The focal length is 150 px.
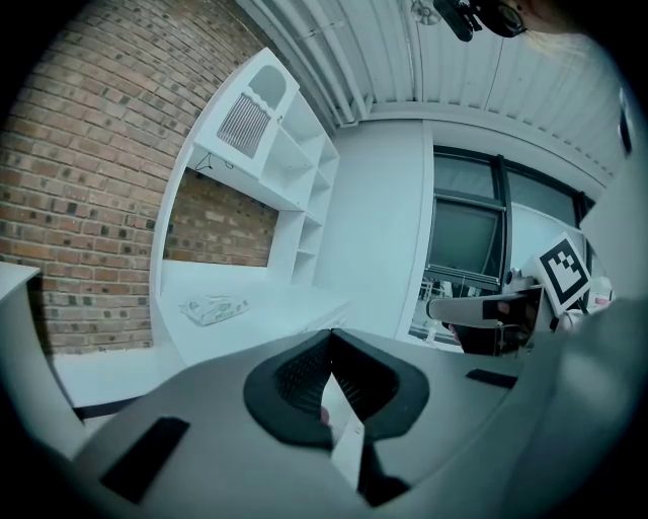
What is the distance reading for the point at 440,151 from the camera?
1.336 metres

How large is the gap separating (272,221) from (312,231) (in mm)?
317

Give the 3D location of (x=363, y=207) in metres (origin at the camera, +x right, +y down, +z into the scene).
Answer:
(0.349, -0.468, 1.347)

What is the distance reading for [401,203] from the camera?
4.058 feet

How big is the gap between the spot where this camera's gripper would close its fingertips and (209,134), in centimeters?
64.5

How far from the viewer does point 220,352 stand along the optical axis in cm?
24.1

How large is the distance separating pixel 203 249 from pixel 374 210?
131.4 cm

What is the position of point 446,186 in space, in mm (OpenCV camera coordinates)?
(1313, -790, 1332)

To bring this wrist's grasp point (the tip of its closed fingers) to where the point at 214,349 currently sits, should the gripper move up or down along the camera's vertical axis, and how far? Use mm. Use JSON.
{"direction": "down", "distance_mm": 131}

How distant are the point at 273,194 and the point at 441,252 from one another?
1.571 metres

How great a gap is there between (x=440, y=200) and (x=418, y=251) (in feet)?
2.423

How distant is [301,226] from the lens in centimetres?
94.6

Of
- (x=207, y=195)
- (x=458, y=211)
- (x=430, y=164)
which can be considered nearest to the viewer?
(x=207, y=195)

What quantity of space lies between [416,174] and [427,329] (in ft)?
5.007

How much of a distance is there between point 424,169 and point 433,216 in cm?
47.4

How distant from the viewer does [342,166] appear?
4.806ft

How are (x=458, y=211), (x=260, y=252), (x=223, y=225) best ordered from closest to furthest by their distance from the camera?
(x=223, y=225) < (x=260, y=252) < (x=458, y=211)

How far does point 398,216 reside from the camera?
1241 millimetres

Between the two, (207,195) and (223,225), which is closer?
(207,195)

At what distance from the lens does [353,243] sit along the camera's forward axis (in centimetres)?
134.8

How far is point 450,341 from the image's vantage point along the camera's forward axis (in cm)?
122.3

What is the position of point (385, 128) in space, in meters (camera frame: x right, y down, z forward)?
(0.657, -1.443, 1.335)

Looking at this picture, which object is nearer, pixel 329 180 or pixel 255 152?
pixel 255 152

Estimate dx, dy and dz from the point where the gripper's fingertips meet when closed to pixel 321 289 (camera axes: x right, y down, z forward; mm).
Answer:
(-42, 179, 1009)

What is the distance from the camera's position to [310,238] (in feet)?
3.984

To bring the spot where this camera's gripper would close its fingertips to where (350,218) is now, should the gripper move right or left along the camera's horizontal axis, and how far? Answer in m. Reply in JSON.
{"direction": "right", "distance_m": 0.221}
